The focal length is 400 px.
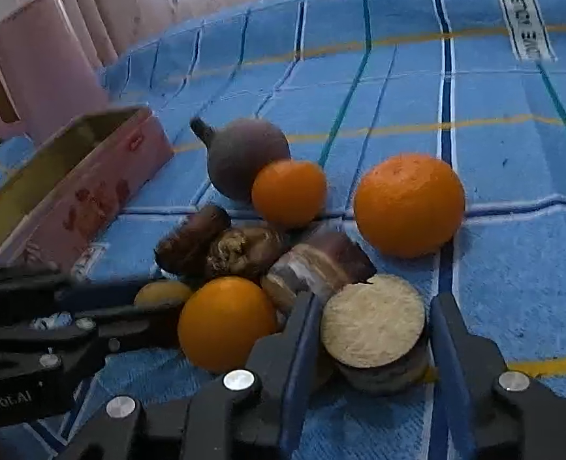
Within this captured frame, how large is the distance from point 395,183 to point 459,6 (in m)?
0.272

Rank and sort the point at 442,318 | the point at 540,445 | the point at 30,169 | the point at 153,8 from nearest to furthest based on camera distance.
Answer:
1. the point at 540,445
2. the point at 442,318
3. the point at 30,169
4. the point at 153,8

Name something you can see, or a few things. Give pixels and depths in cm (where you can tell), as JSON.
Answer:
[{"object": "pink jug", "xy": [31, 71]}, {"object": "orange", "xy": [226, 322], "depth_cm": 14.1}]

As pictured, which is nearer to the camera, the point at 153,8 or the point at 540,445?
the point at 540,445

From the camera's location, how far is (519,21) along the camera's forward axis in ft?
0.915

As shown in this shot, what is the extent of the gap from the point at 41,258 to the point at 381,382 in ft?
0.761

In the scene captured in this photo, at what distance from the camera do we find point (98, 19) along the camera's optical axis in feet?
3.135

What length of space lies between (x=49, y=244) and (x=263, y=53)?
1.002ft

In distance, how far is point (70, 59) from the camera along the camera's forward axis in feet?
1.603

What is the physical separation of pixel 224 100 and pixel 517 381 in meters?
0.363

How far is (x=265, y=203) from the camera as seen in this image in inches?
7.71

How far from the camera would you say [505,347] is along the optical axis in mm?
116

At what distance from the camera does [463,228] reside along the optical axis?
16.1 centimetres

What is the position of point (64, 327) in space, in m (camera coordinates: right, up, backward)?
(-0.082, -0.036, -0.130)

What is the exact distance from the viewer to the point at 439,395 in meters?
0.115

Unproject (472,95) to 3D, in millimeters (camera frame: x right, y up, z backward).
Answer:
(127, 92, -240)

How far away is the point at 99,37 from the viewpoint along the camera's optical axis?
3.225 ft

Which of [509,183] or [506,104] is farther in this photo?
[506,104]
